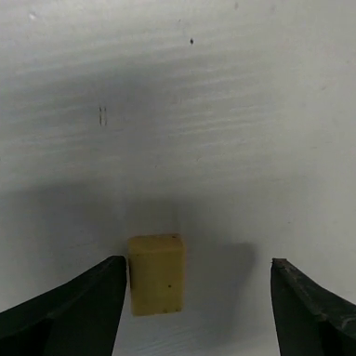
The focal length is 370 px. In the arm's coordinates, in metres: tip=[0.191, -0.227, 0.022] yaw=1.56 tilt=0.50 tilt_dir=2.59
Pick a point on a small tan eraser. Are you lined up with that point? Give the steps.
Small tan eraser: at (157, 273)
Spot straight below the gripper: (190, 251)
Gap right in the picture ~ -0.016 m
Gap up in the picture ~ -0.001 m
Picture right, in the arm's axes = (cos(yaw), sin(yaw)) = (cos(1.56), sin(1.56)) = (0.011, 1.000)
Picture up, in the arm's axes = (-sin(yaw), cos(yaw)) = (-1.000, 0.011)
Move = gap right * picture right + gap up * picture up = -0.016 * (0.011, 1.000) + (-0.001) * (-1.000, 0.011) = (0.001, -0.016) m
New position = tip + move = (0.191, -0.227) + (0.001, -0.016) = (0.192, -0.243) m
Distance to move = sqrt(0.001**2 + (-0.016)**2) = 0.016 m
Lined up (within 0.02 m)? 0.016 < 0.02, so yes
